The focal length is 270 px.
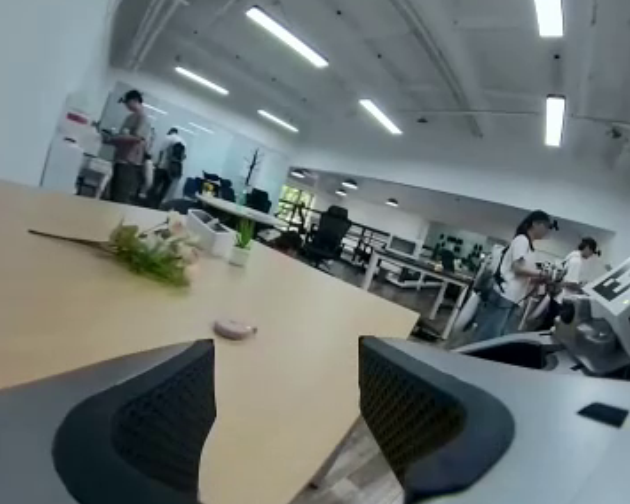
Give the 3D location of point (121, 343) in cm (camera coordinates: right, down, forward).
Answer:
(-20.6, 10.7, 25.0)

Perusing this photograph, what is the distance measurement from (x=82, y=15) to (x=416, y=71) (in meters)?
4.190

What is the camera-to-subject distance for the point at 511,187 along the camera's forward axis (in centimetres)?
414.3

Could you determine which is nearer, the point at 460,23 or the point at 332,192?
the point at 460,23

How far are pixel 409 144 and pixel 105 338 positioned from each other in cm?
555.3

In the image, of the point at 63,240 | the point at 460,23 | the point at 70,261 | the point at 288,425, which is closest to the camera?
the point at 288,425

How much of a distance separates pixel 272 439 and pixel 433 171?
5.333 metres

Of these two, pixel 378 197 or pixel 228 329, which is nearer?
pixel 228 329

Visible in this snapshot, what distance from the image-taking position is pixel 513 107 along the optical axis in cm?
328.0

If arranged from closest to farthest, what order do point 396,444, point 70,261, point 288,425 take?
point 396,444, point 288,425, point 70,261

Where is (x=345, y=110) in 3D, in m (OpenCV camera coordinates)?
(0.677, -2.932, 5.132)

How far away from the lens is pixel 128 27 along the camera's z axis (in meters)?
2.644

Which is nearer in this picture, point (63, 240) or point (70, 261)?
point (70, 261)

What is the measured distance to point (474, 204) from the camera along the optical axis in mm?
4775

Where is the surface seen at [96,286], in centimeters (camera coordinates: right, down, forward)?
(-31.1, 6.1, 32.1)

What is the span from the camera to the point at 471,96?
3451 mm

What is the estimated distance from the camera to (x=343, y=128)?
5.361m

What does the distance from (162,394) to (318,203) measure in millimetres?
5232

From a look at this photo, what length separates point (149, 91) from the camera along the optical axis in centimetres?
381.7

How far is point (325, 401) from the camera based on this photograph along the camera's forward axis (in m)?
0.297

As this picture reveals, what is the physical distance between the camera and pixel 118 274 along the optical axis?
0.384m

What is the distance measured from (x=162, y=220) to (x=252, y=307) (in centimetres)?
58.0

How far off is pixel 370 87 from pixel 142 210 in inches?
186.90
